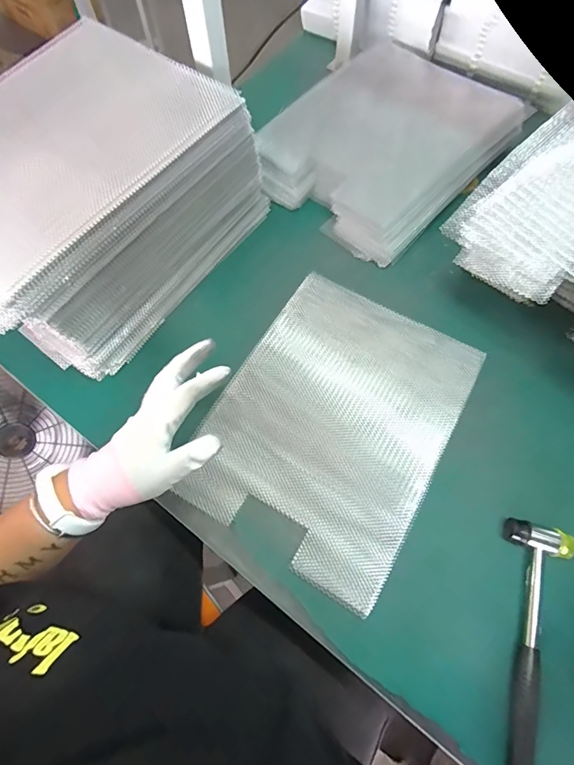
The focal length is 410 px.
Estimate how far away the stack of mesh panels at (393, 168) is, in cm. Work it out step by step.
Opposite edges: (353, 254), (514, 95)
Actual size ≈ 33.7 cm
Size in the image = √((514 - 353)² + (254 - 95)²) = 226 px
Depth = focal length · actual size / size in the image = 410 · 33.7 / 226 = 61.1 cm
